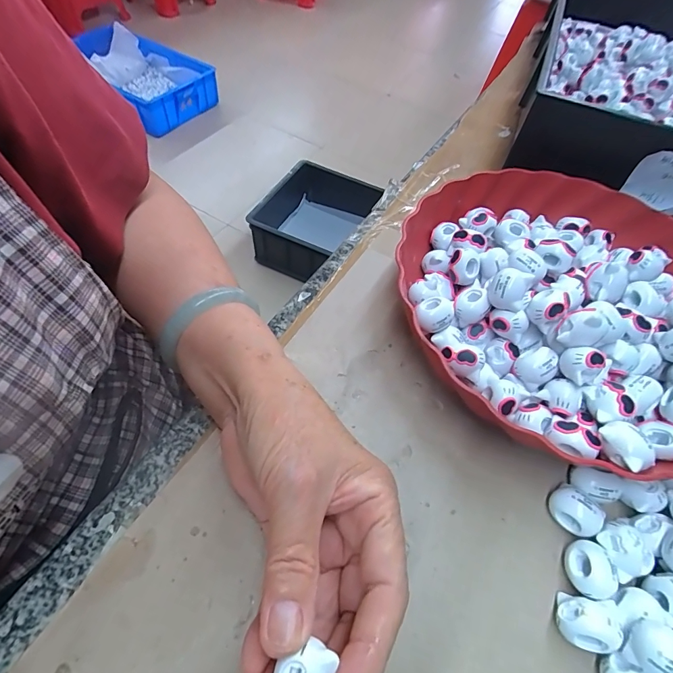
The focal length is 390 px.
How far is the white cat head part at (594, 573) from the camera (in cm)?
20.0
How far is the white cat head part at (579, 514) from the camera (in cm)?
21.4
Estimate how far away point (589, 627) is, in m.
0.174
